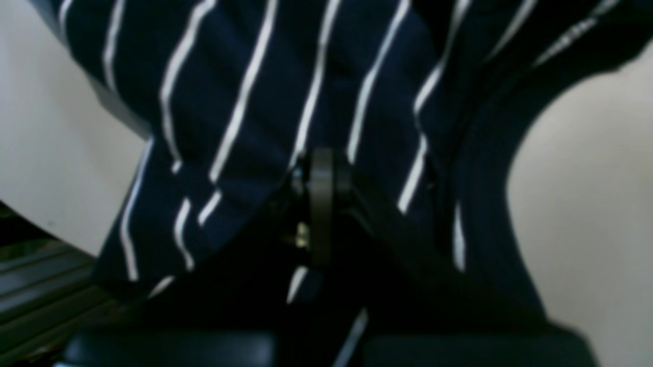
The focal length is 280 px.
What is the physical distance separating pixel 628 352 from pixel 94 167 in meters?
0.298

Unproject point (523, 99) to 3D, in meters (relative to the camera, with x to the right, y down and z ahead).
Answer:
(0.085, -0.037, 0.120)

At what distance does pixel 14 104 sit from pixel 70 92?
4.3 cm

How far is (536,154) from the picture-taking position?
0.413 ft

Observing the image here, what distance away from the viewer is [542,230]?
129mm

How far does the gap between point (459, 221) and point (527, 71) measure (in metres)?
0.070

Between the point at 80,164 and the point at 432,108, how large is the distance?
0.202m

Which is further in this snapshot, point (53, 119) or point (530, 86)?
point (53, 119)

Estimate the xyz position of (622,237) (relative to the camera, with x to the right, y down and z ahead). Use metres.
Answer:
(0.134, 0.024, 0.125)

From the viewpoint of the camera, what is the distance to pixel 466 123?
0.411 feet

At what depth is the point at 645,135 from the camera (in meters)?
0.119

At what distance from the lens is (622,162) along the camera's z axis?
121 millimetres

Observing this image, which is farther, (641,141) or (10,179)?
(10,179)

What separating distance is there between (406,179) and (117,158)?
0.534 feet

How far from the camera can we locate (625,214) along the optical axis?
0.124 meters

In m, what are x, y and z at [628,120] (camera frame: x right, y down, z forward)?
(0.131, -0.028, 0.119)

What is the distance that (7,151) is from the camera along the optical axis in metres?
0.174

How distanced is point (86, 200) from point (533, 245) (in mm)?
245

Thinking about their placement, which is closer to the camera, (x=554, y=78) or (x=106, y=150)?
(x=554, y=78)

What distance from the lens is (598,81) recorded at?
0.389 feet

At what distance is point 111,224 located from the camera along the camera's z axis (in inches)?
6.46
